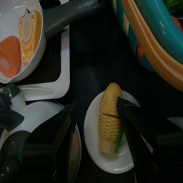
Taking depth into account, the small white plate located at (x=96, y=150) and the corn located at (x=111, y=118) are 0.054 metres apart.
The photo places the small white plate located at (x=96, y=150) at a depth of 0.178 metres.
Of the teal basket located at (x=154, y=36) and the corn located at (x=111, y=118), nearest the camera position is the teal basket.
Pixel (x=8, y=59) is at a depth of 0.161 metres.
